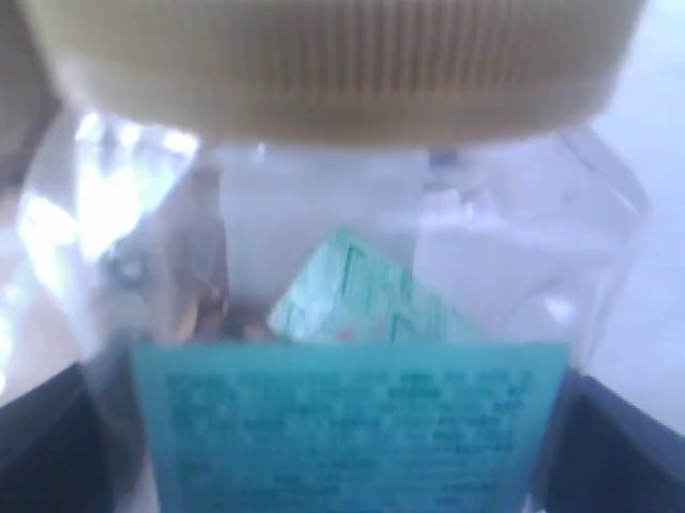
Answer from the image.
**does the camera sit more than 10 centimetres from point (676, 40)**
Yes.

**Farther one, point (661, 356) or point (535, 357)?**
Looks like point (661, 356).

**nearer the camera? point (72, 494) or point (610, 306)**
Point (72, 494) is nearer.

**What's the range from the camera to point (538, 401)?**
The depth is 8.4 centimetres.

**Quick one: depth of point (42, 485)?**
Around 7.2 centimetres.

